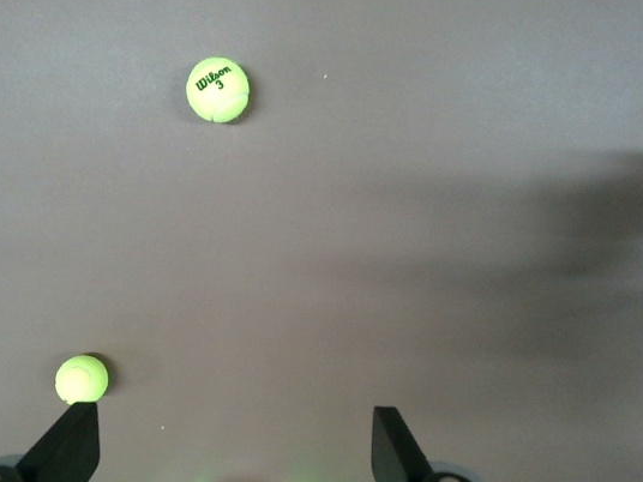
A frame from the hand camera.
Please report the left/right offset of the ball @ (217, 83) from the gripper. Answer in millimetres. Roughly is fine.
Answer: Left: 40 mm
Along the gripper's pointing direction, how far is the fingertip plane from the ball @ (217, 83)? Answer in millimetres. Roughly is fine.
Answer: Around 344 mm
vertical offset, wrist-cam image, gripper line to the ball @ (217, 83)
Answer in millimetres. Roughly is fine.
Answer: Up: 216 mm
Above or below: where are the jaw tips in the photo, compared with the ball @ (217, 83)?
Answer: Below
